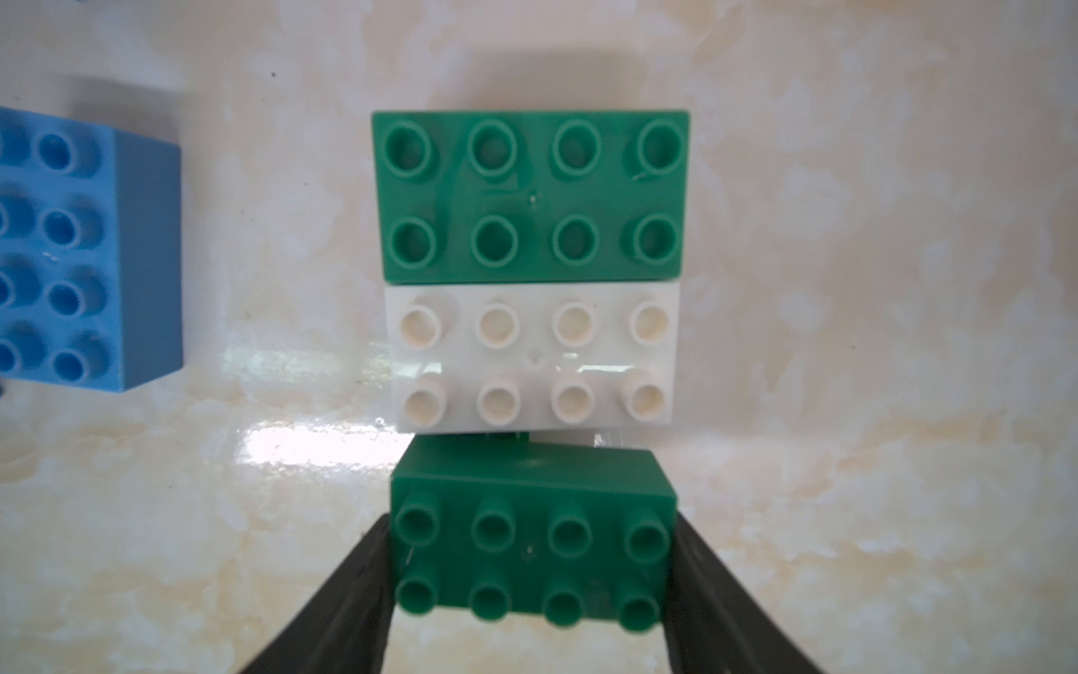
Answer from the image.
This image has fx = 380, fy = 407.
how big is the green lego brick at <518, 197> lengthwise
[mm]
62 mm.
